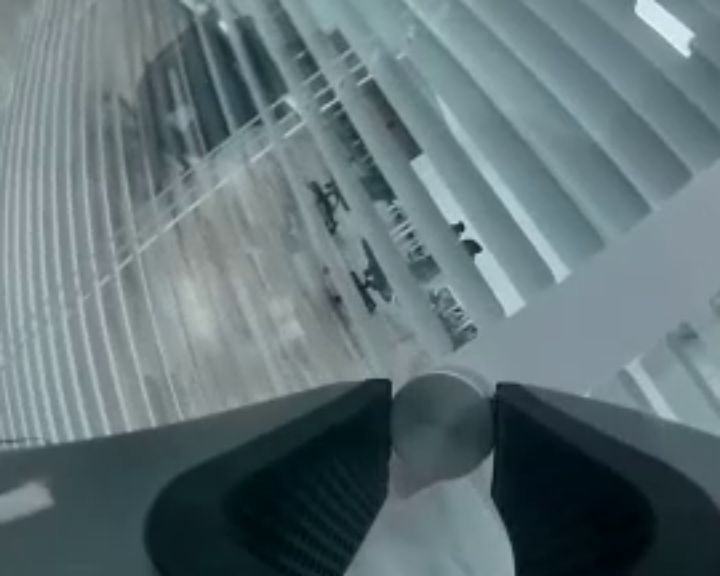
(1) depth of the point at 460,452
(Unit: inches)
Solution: around 4.3in
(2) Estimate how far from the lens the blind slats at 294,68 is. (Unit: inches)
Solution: around 8.5in
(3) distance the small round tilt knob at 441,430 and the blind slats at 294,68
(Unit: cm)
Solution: around 20.6cm
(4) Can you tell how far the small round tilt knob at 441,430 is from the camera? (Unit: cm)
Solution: around 11.0cm
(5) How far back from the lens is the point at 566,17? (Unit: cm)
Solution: around 14.7cm
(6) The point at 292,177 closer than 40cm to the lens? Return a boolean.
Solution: true
